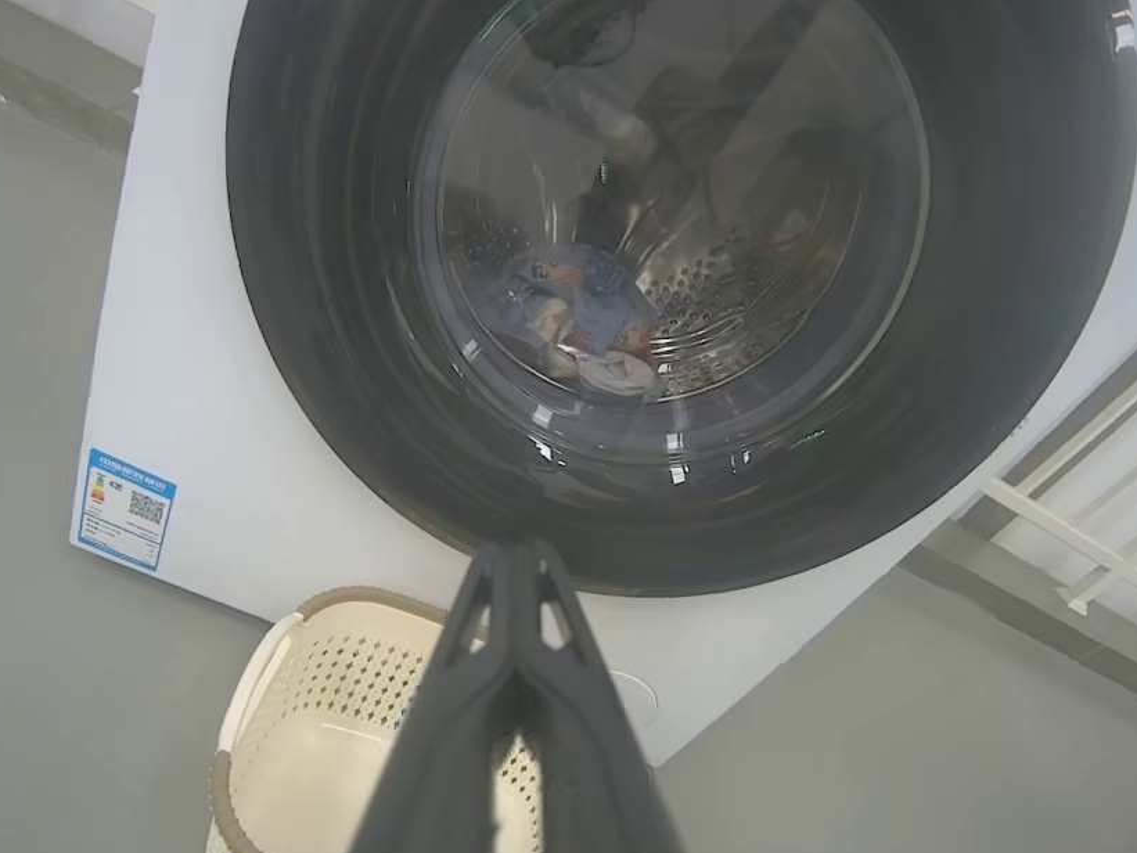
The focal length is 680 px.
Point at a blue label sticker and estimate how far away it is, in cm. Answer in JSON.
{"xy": [126, 499], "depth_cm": 52.8}
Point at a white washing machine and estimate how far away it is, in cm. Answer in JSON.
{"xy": [612, 247], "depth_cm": 47.4}
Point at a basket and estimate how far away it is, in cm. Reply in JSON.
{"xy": [317, 711], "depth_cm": 57.7}
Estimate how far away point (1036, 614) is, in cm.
142.6
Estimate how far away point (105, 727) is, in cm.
49.4
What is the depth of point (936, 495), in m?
0.43
